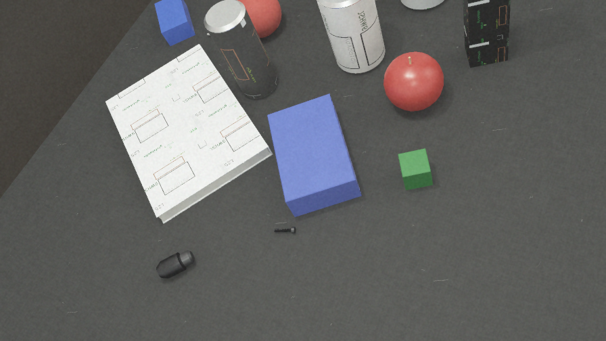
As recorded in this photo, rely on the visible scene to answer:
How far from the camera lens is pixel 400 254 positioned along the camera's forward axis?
0.582 m

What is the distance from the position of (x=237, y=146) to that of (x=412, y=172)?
0.741 feet

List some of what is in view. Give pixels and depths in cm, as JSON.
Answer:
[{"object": "block", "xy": [174, 20], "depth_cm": 84.3}, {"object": "cube", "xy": [415, 169], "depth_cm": 59.4}, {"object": "book", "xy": [185, 132], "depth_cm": 73.1}, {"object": "box", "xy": [312, 156], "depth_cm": 63.0}]

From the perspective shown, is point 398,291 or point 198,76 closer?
point 398,291

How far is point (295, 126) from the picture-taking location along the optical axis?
25.97 inches

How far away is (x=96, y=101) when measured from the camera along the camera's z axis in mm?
840

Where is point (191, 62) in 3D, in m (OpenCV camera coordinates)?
(-0.161, -0.156, 0.799)

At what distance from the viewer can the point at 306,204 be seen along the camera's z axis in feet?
2.039

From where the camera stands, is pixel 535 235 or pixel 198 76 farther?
pixel 198 76

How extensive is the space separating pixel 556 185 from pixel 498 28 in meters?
0.188

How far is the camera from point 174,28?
32.93 inches

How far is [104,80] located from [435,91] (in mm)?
517

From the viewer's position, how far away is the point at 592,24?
66.6cm

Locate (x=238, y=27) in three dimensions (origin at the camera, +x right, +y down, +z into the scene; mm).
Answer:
(-76, -167, 646)

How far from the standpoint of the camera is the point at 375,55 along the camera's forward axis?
2.304 feet

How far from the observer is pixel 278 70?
76.9 centimetres

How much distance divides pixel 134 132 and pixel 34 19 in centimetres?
42.9

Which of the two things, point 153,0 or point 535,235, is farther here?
point 153,0
